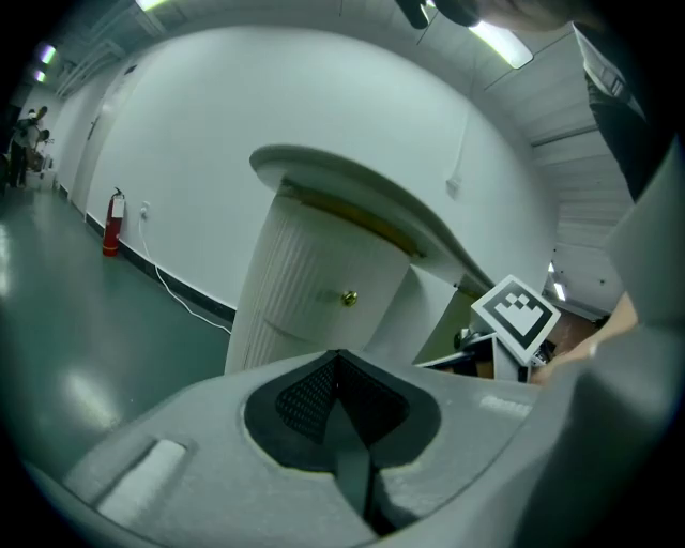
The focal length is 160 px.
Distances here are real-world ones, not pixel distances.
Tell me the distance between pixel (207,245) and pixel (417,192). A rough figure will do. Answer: 1166 mm
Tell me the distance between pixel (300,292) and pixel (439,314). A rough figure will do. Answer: 1012 mm
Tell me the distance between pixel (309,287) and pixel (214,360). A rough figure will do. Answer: 672 mm
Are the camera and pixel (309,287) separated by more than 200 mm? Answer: Yes
